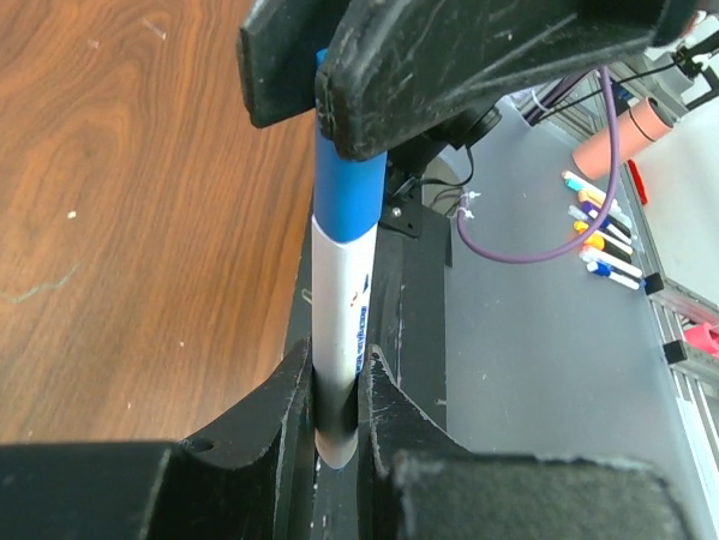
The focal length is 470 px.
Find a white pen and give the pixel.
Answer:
[342,307]

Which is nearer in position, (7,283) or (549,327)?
(7,283)

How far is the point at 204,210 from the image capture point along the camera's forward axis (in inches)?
14.27

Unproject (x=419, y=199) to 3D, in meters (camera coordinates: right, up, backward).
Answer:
(0.064, 0.074, -0.497)

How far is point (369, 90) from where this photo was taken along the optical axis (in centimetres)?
5.7

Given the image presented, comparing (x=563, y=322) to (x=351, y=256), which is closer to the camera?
(x=351, y=256)

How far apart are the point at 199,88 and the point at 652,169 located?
9.291 ft

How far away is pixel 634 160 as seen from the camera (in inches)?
106.52

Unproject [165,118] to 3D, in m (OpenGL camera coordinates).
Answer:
(-0.159, 0.124, -0.382)

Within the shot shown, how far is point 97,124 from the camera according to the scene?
1.137 feet

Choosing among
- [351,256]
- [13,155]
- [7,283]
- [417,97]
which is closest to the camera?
[417,97]

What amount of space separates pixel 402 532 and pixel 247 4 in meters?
0.585

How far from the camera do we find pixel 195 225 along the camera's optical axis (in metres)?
0.352

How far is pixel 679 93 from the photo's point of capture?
1.175m

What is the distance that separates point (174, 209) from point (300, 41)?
0.313 metres

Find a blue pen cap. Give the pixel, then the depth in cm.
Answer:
[351,192], 7.6 cm

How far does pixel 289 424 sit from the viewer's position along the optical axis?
3.35 inches

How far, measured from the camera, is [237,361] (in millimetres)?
321
